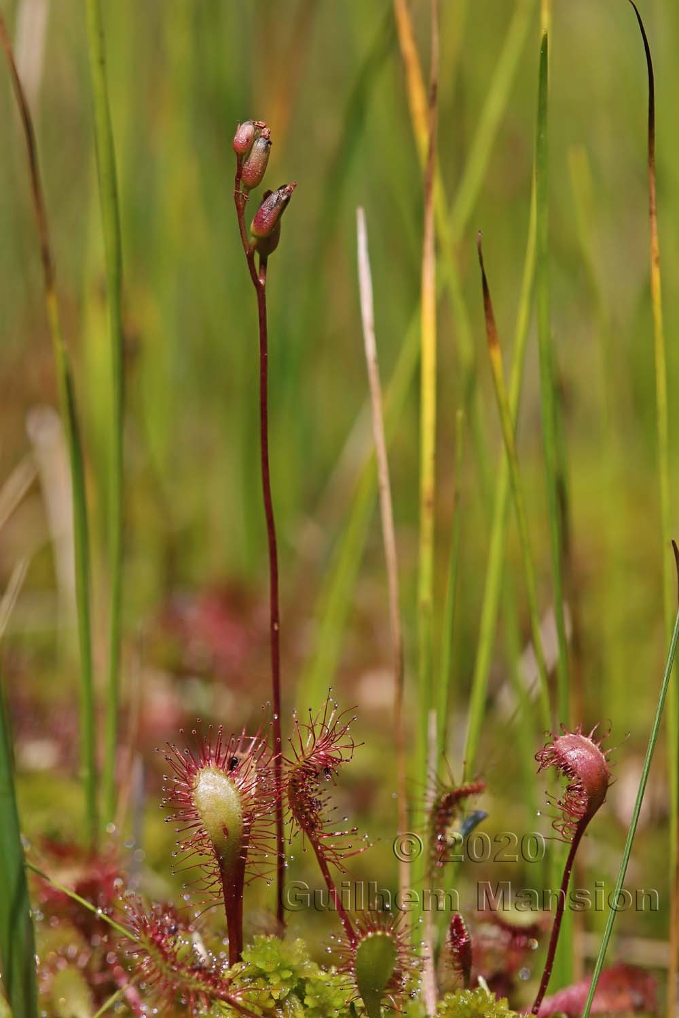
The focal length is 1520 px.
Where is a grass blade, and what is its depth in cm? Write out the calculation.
Pixel: (387, 524)
Opposite edges: (361, 209), (402, 891)
Size in the image = √((402 − 361)² + (891 − 209)²) = 683 px
Physical size ≈ 8.2 cm
Depth = focal length × physical size / size in the image = 1520 × 8.2 / 683 = 18.2 cm
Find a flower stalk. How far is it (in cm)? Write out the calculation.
Pixel: (264, 242)
Opposite edges: (258, 126), (282, 920)
Size in the image = √((282 − 258)² + (920 − 126)²) = 794 px
Physical size ≈ 7.8 cm
Depth = focal length × physical size / size in the image = 1520 × 7.8 / 794 = 14.9 cm
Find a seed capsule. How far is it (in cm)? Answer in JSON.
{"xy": [271, 218], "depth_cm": 14.7}
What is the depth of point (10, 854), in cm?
14.5
